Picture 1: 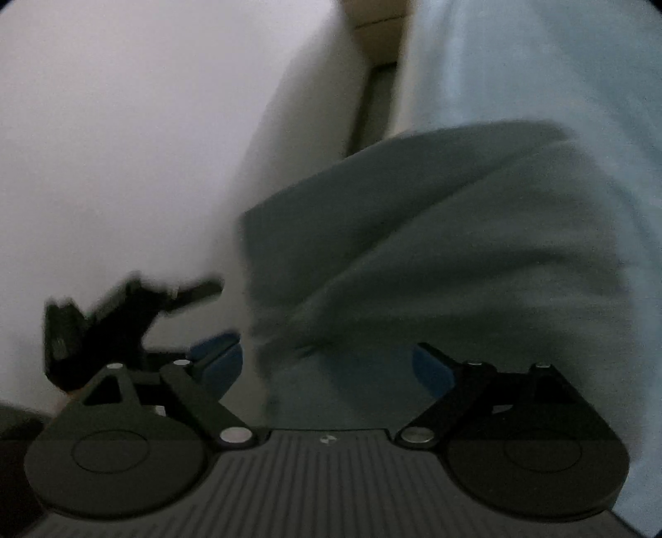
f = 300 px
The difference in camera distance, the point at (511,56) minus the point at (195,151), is -36 cm.
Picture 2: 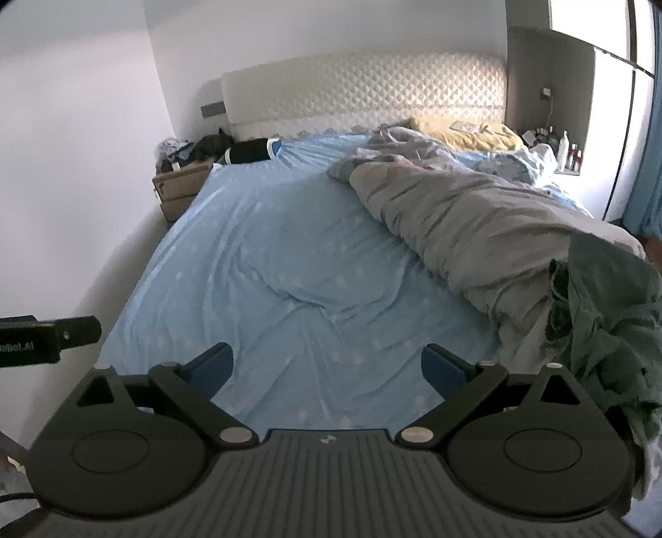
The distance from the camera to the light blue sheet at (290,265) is 85 cm.
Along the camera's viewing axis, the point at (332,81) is 152 cm out.
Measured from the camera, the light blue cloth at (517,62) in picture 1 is 31 cm away.
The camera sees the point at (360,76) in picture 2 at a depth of 149 cm.
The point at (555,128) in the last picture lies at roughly 149 cm from the camera.
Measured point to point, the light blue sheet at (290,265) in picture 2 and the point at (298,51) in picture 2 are 143 cm apart.
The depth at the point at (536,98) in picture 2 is 145 cm.
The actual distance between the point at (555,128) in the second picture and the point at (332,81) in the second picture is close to 153 cm.
